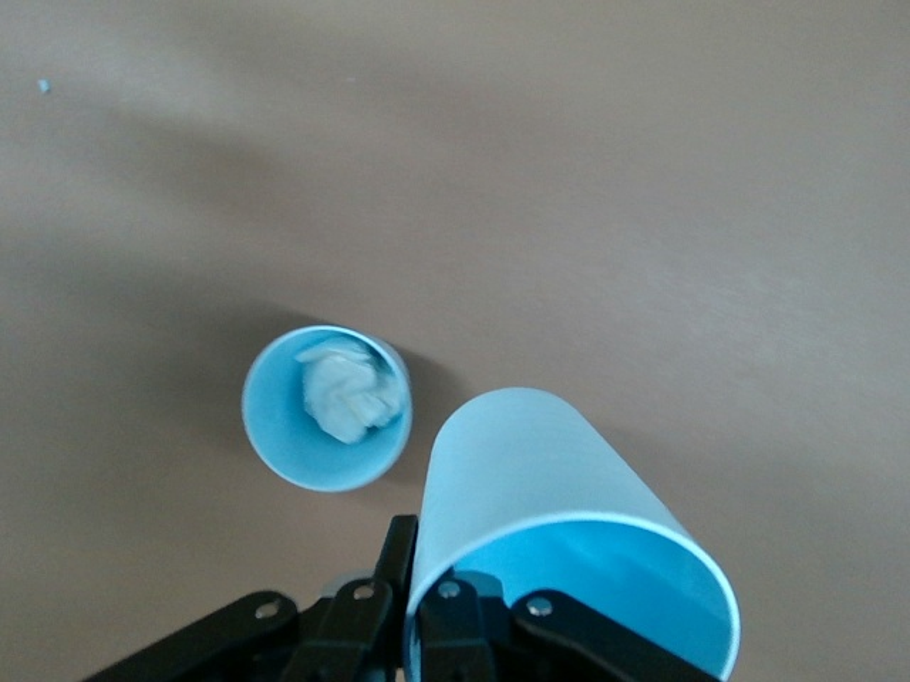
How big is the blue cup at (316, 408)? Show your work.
Real size ≈ 8.5 cm
Edge pixels: (242, 408), (411, 408)
Size in pixels = 411 - 242 = 169 px
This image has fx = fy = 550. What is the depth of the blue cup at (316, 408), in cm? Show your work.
Distance from the camera = focal length * real size / size in pixels = 550 * 8.5 / 169 = 27.7 cm
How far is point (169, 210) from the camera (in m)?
0.324
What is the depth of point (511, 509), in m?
0.118
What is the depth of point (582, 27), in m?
0.309
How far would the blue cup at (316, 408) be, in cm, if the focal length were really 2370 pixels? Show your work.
Distance from the camera = focal length * real size / size in pixels = 2370 * 8.5 / 169 = 119.2 cm
